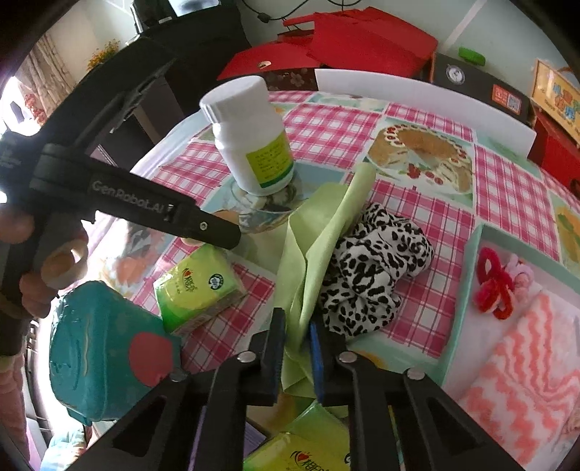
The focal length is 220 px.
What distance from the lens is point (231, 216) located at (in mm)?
167

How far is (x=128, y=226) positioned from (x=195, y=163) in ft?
0.40

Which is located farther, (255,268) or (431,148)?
(431,148)

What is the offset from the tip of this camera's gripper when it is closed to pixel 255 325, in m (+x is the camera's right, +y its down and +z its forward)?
(-0.026, 0.010, 0.012)

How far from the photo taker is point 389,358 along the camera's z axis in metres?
0.11

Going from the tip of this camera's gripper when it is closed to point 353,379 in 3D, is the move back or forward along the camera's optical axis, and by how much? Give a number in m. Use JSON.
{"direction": "back", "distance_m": 0.066}

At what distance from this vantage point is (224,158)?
0.16 meters

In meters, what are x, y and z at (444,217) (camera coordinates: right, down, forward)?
(0.122, -0.031, 0.150)

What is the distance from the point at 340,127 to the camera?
23.0cm

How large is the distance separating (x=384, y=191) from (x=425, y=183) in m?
0.04

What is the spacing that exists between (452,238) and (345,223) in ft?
0.32

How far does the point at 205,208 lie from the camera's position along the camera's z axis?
211mm

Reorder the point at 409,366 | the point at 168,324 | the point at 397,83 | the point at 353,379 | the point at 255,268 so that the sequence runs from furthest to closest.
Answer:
the point at 397,83 → the point at 255,268 → the point at 168,324 → the point at 409,366 → the point at 353,379

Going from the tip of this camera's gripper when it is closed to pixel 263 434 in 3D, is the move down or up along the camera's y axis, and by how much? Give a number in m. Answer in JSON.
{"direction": "down", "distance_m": 0.073}

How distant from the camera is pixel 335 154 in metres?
0.21

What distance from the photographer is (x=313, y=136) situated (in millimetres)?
231

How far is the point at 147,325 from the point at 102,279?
160 mm

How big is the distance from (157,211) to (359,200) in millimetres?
105

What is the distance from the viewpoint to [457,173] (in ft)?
0.54

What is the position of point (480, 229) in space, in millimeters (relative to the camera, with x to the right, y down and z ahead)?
(118, -17, 103)

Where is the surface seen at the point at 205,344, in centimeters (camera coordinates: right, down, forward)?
(-6.4, 6.4, 14.3)

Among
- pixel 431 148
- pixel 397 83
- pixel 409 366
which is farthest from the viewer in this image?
pixel 397 83

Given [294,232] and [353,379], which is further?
[294,232]

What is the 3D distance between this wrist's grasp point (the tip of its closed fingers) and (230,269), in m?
0.05

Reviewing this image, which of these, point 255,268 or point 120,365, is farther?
point 255,268

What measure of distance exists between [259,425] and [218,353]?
0.186 feet

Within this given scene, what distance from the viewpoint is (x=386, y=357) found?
0.11 m
